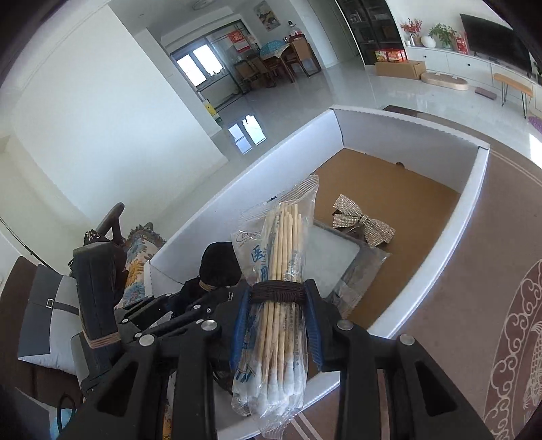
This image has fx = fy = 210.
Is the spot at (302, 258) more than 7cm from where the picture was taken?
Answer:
yes
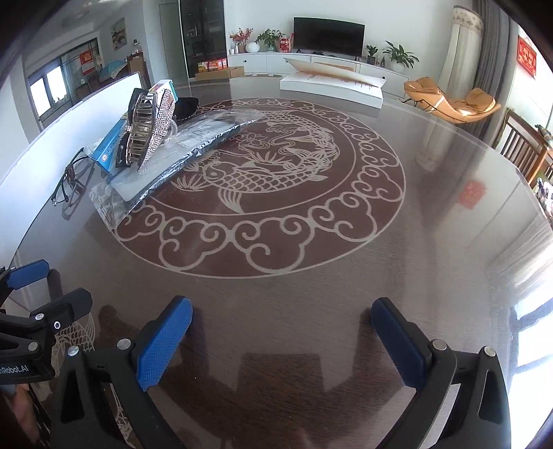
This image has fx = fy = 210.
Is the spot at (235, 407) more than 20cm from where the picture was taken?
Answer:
no
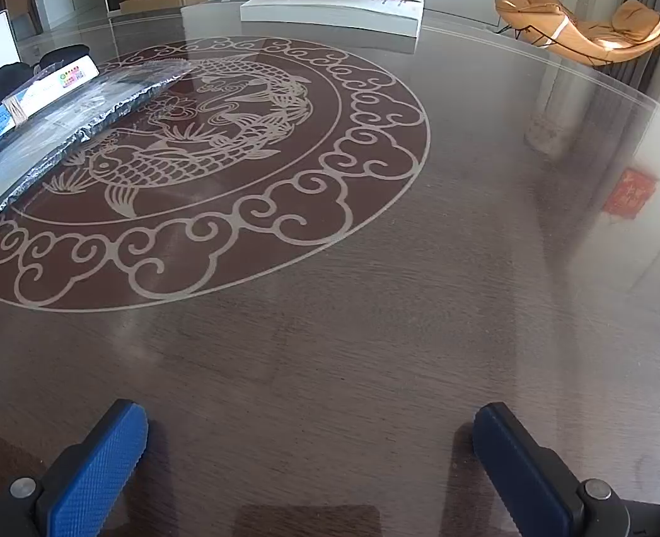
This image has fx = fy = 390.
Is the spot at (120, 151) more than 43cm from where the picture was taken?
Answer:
no
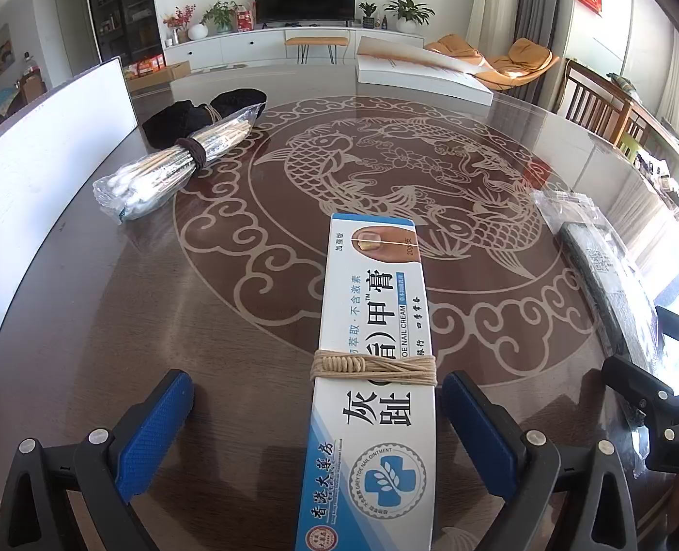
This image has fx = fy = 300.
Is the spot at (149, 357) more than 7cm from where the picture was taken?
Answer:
yes
